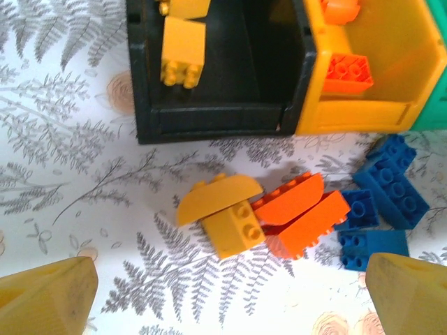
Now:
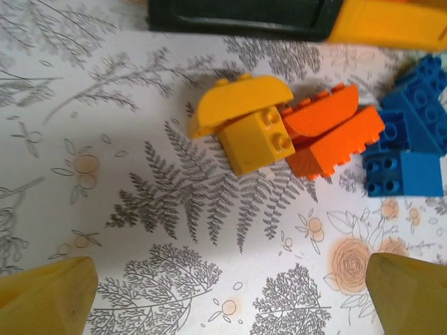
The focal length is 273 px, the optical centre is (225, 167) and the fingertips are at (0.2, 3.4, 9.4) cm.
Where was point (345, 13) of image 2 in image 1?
[306, 115]
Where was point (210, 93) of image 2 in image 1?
[189, 195]
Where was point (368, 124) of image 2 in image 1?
[333, 209]
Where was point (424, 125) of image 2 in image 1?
[390, 201]
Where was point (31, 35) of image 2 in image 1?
[47, 151]
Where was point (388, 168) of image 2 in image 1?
[357, 245]
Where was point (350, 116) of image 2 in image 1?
[316, 203]
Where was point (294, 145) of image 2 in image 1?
[265, 233]
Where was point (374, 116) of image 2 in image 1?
[339, 200]
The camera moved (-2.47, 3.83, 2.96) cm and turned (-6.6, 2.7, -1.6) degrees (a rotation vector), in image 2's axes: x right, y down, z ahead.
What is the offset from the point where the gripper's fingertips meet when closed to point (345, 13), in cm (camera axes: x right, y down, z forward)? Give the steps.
Match in image 1: (306, 115)
Lens distortion: small
Corrected for the turn = (306, 115) rotated by (6.6, -2.7, 1.6) degrees = (296, 85)
Disparity in y = 85 - 13 = 72 px
Pixels from centre = 85 - 167 = -82 px
Depth = (focal length × move down - pixels from centre × move ahead) / disparity = (273 × 3.83 - (-82) × 2.96) / 72 = (1045.59 - (-242.72)) / 72 = 1288.31 / 72 = 17.9 cm
Right of the camera ≈ 7.9 cm
Down from the camera ≈ -10.3 cm
From the fingertips = (right, down, depth) - fingertips = (7.9, -10.3, 17.9) - (0.2, 3.4, 9.4) = (7.7, -13.7, 8.5) cm
If I closed now, would that point be between the fingertips? no
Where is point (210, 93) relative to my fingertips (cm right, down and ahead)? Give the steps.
Match in image 1: (189, 195)
Lens distortion: small
Corrected for the turn = (189, 195) rotated by (6.6, -2.7, 1.6) degrees = (176, 162)
Disparity in y = 162 - 93 = 69 px
Pixels from centre = 162 - 167 = -5 px
Depth = (focal length × move down - pixels from centre × move ahead) / disparity = (273 × 3.83 - (-5) × 2.96) / 69 = (1045.59 - (-14.8)) / 69 = 1060.39 / 69 = 15.4 cm
Right of the camera = (x - centre x) × depth / focal length = (210 - 225) × 15.4 / 273 = -0.8 cm
Down from the camera = (y - centre y) × depth / focal length = (93 - 167) × 15.4 / 273 = -4.2 cm
From the fingertips = (right, down, depth) - fingertips = (-0.8, -4.2, 15.4) - (0.2, 3.4, 9.4) = (-1.0, -7.6, 6.0) cm
If I closed now, would that point be between the fingertips? no
